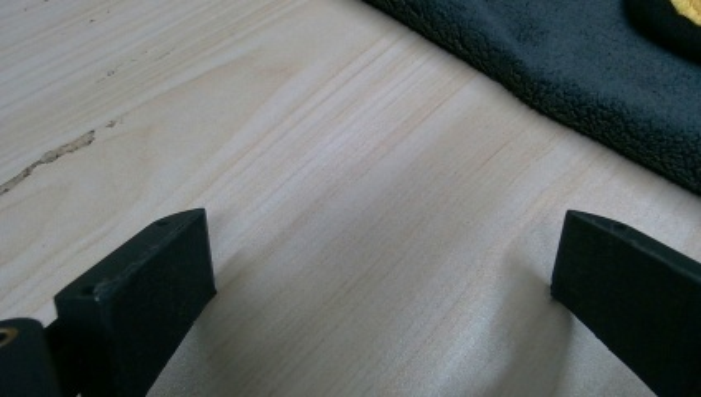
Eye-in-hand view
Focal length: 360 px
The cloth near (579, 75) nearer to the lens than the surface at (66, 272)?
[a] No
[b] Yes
a
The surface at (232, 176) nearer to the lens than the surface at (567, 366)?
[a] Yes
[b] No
b
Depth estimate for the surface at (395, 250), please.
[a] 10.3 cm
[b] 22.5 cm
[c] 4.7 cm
a
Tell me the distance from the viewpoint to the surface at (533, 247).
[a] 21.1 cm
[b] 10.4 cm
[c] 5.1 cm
b
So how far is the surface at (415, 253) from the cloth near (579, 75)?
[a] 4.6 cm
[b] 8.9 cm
b
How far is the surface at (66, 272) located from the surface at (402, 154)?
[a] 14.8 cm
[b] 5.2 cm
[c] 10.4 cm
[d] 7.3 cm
c
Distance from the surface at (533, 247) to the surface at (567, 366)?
3.2 cm
